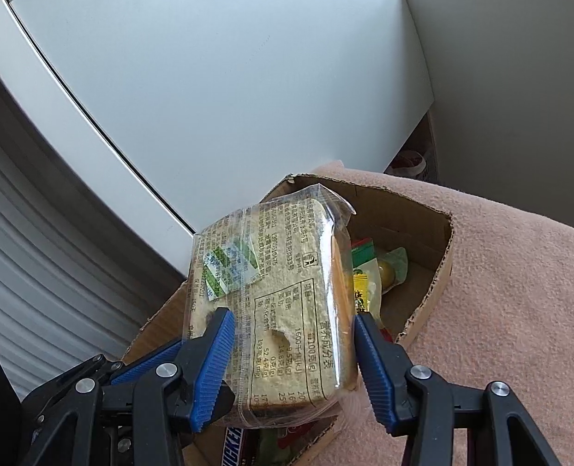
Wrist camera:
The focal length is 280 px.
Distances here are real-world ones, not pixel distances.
Quick check: how far is point 210,217 from point 477,162?
approx. 0.69 metres
From the camera, how far is point 398,59?
approx. 0.45 metres
How far from the camera would you say point 354,15 is?
approx. 0.34 metres
How far away does point 210,217 sit from the point where this was shot?
approx. 0.30 metres
Depth to point 99,377, please.
approx. 0.11 metres
